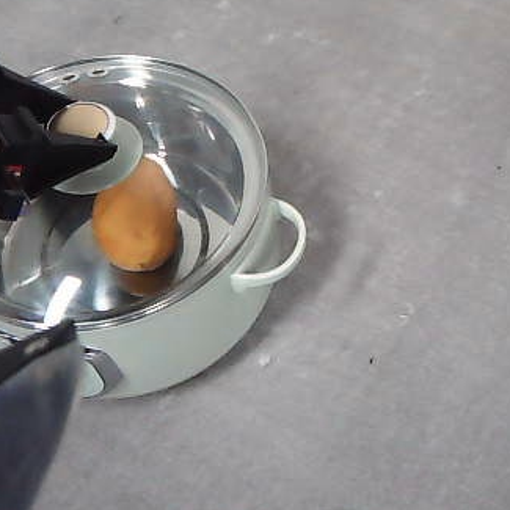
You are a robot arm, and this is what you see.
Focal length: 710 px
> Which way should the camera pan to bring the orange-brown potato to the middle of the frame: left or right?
left
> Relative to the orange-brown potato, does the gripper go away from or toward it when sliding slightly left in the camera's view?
toward
